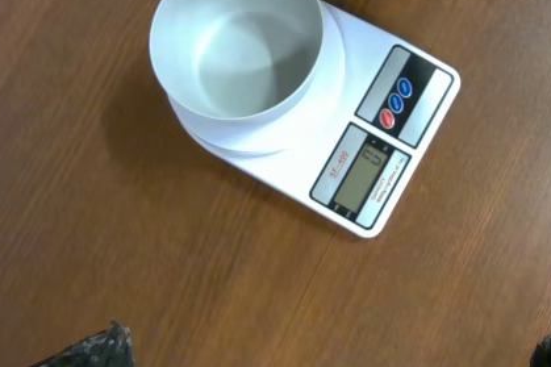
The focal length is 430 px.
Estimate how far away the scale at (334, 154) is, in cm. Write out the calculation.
Actual size ≈ 15.2 cm
Edge pixels: (266, 183), (357, 18)
Apparent size = √((357 − 266)² + (183 − 18)²) = 188 px
Distance = focal length × actual size ÷ apparent size = 430 × 15.2 ÷ 188 = 34.8 cm
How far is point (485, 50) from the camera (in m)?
0.36
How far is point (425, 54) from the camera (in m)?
0.34
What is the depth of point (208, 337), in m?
0.34
